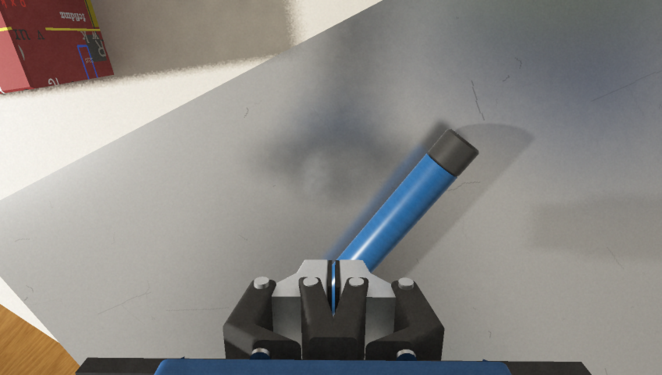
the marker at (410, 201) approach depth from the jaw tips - 36 millimetres
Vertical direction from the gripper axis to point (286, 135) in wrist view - Up
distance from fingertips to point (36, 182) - 154 millimetres
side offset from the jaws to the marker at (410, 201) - 33 millimetres to the right
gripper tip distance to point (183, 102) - 103 millimetres
